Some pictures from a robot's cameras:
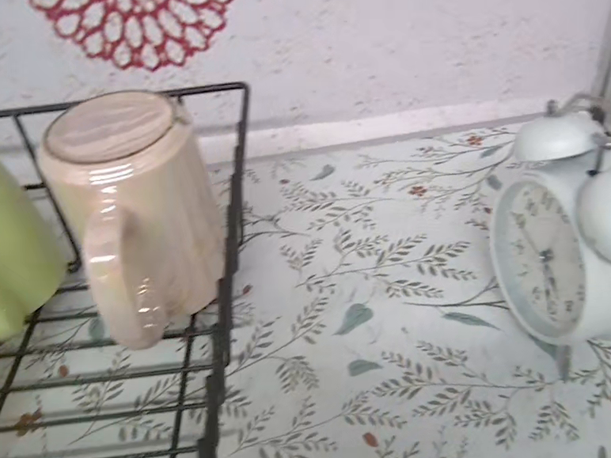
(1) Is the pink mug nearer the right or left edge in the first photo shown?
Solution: left
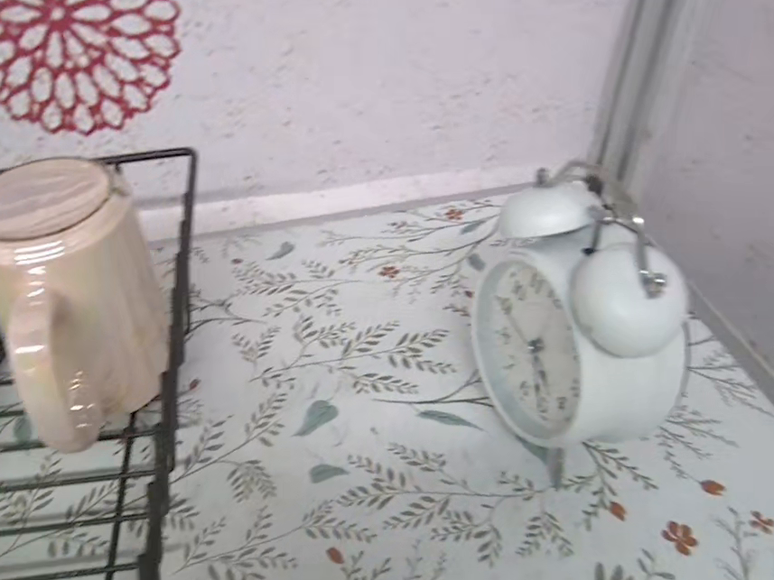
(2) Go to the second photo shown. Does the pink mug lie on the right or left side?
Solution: left
